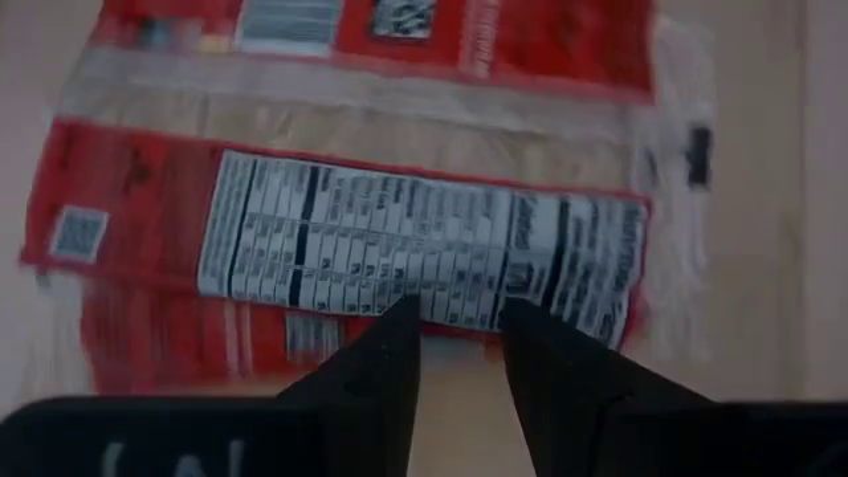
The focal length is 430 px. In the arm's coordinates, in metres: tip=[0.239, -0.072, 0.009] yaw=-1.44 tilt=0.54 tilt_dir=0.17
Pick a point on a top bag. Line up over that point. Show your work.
Top bag: pixel (412, 252)
Going straight down, the gripper lands at: (466, 317)
Error right in the picture ≈ -0.014 m
Error up in the picture ≈ 0.016 m
Picture right, in the arm's axes = (cos(yaw), sin(yaw)) = (cos(-1.44), sin(-1.44)) = (0.130, -0.991)
Picture up, in the arm's axes = (-sin(yaw), cos(yaw)) = (0.991, 0.130)
Move = error right × picture right + error up × picture up = -0.014 × (0.130, -0.991) + 0.016 × (0.991, 0.130) = (0.014, 0.016) m
New position = tip + move = (0.239, -0.072) + (0.014, 0.016) = (0.253, -0.056) m
Distance to move = √(0.014² + 0.016²) = 0.021 m
Lined up already (within 0.02 m)? 0.021 ≥ 0.02, so no
